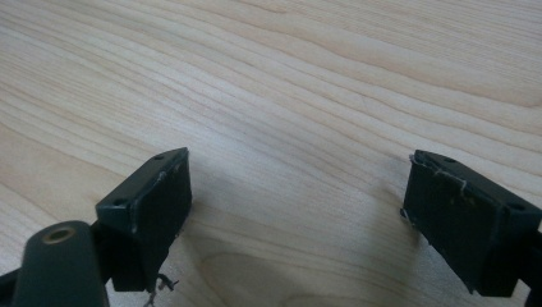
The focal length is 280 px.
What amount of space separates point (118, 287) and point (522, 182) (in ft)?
0.475

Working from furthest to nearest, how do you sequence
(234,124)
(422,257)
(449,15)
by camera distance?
(449,15)
(234,124)
(422,257)

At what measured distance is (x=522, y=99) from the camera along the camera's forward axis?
128 millimetres

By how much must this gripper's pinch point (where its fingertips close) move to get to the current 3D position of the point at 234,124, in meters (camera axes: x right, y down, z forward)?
(-0.024, -0.019, 0.008)

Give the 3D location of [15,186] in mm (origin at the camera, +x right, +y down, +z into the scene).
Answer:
(-98, 13, 107)

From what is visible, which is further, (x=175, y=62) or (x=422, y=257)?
(x=175, y=62)

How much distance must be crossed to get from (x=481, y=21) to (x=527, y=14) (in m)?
0.027

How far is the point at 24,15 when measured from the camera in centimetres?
15.2

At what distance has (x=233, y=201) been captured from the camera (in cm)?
10.5

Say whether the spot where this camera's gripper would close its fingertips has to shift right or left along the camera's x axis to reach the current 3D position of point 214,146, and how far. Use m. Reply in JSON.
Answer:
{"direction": "left", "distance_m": 0.032}

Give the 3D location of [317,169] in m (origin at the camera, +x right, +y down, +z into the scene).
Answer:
(0.019, 0.007, 0.111)

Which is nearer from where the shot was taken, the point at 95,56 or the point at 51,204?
the point at 51,204

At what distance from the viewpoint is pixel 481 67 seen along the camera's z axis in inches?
5.38

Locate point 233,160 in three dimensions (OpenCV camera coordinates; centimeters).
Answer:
(-1.5, 0.3, 11.3)

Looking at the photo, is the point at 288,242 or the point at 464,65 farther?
the point at 464,65

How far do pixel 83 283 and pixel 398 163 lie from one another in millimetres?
108

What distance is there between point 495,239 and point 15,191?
15.4 centimetres

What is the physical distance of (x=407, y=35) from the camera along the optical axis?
146mm

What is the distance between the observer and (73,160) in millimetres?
112

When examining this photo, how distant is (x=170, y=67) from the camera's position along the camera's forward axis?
135mm

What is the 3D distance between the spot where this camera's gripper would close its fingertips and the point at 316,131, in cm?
2.0

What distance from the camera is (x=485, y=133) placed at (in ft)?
0.392

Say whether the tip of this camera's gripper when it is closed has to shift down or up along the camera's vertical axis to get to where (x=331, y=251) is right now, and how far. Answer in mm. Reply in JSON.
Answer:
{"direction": "down", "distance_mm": 28}

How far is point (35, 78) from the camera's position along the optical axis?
0.431 ft

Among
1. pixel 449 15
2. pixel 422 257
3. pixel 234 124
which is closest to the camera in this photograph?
pixel 422 257

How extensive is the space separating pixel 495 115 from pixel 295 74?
92 millimetres

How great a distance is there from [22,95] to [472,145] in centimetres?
20.1
